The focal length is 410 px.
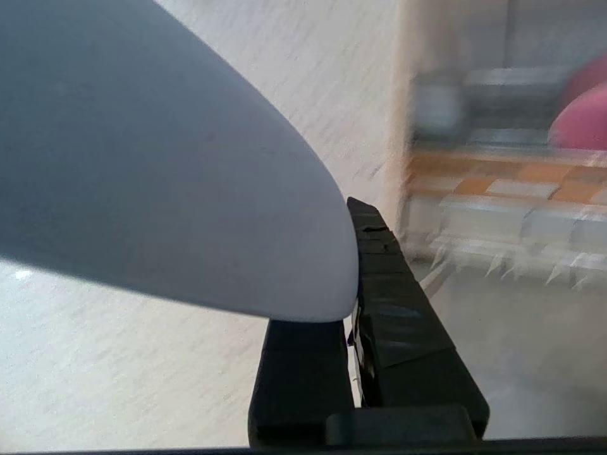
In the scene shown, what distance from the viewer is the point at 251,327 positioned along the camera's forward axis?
0.753ft

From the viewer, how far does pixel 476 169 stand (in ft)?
1.51

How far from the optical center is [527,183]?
42.8cm

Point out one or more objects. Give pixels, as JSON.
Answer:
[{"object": "light-blue plate", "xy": [104, 158]}]

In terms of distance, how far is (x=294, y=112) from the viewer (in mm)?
213
